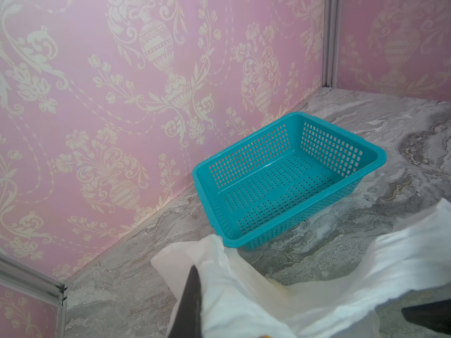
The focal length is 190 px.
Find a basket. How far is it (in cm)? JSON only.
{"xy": [284, 175], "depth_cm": 54.4}
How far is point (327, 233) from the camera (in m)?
0.401
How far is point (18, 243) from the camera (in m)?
0.492
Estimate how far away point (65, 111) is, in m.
0.433
